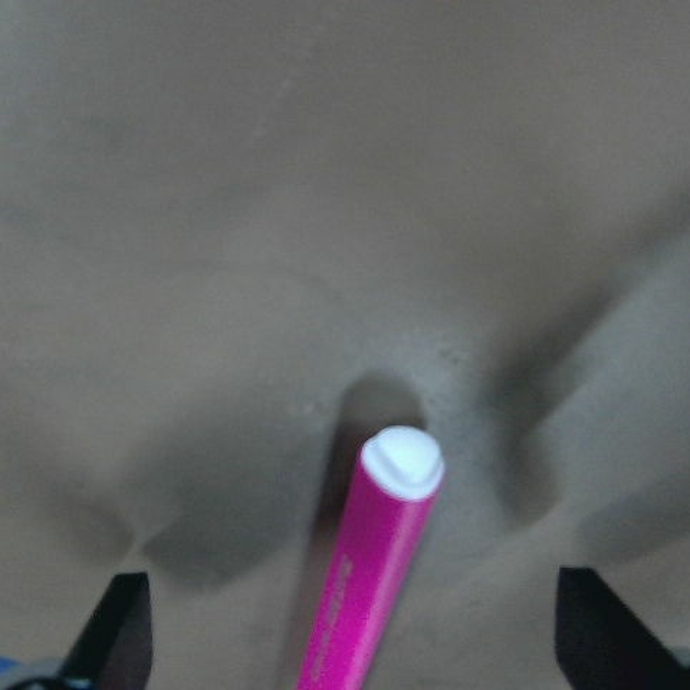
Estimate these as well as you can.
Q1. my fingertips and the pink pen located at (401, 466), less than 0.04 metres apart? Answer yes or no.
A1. no

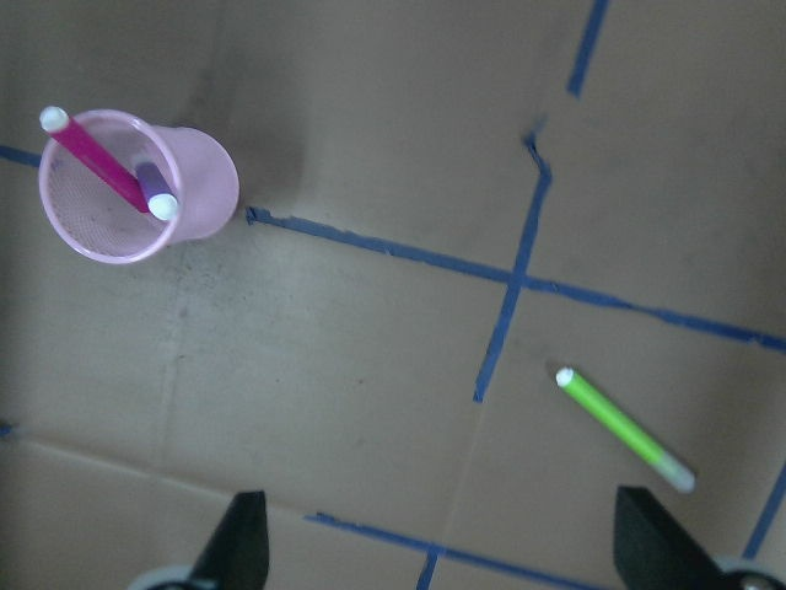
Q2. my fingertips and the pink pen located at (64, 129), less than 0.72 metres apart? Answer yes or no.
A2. yes

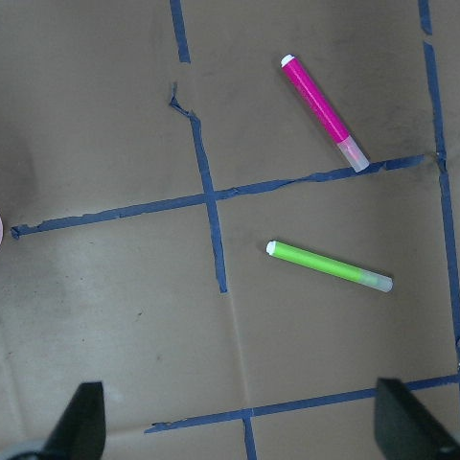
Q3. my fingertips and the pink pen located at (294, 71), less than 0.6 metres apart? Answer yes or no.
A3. yes

